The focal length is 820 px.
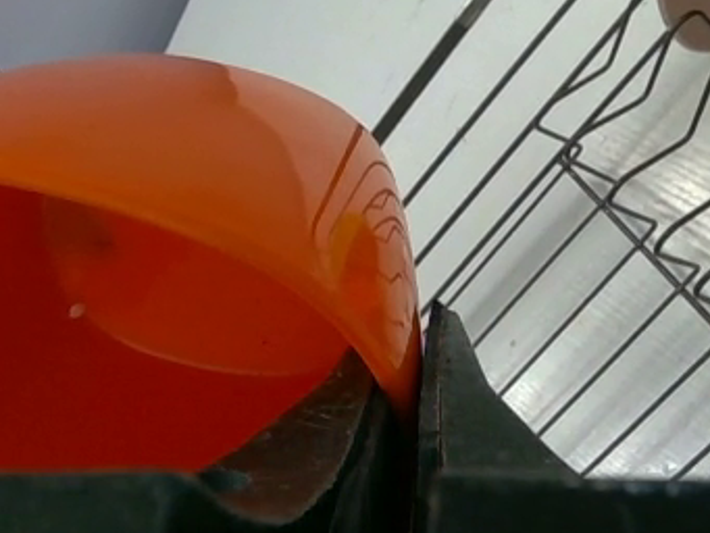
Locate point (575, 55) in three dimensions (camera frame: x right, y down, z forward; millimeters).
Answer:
(125, -120, 449)

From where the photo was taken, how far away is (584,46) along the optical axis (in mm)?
445

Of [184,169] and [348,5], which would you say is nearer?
[184,169]

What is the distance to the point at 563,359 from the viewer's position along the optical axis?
16.37 inches

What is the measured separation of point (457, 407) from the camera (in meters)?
0.096

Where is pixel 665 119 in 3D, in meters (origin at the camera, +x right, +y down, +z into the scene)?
(0.157, -0.074, 0.398)

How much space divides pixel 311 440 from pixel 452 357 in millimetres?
34

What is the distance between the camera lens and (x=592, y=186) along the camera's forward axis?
422 millimetres

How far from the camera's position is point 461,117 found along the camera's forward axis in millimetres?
503

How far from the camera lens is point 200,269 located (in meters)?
0.189

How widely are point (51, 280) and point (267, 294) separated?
0.049 metres

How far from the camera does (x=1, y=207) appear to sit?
181 mm

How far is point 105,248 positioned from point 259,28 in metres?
0.532

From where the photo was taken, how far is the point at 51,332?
191mm

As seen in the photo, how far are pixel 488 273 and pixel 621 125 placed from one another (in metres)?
0.110

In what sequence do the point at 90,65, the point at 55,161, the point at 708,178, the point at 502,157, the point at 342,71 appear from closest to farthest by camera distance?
the point at 55,161, the point at 90,65, the point at 708,178, the point at 502,157, the point at 342,71

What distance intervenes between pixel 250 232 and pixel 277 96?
0.054 meters

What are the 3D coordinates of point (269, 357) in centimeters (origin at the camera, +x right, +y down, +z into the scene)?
(-1.9, 2.1, 19.3)

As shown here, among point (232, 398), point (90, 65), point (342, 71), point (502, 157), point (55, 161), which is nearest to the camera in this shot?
point (55, 161)

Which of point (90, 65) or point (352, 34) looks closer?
point (90, 65)

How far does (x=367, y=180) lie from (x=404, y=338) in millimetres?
38

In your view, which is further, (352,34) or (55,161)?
(352,34)

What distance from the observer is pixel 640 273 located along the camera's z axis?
1.283ft
